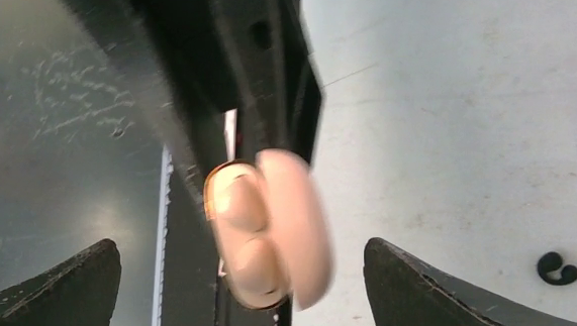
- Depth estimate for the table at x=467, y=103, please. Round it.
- I'd say 39 centimetres.
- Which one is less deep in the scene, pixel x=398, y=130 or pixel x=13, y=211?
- Pixel x=398, y=130, it seems.
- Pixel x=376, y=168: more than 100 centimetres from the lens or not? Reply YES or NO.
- NO
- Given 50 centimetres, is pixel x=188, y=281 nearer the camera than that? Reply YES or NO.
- YES
